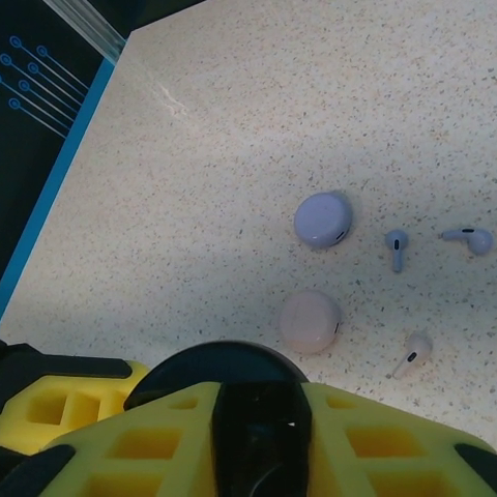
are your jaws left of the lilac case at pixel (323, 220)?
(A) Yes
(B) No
A

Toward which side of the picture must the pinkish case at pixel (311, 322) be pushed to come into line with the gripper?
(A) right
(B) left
B

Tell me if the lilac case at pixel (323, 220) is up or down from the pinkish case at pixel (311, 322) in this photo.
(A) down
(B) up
B

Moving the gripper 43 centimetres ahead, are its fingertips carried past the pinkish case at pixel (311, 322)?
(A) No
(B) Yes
B

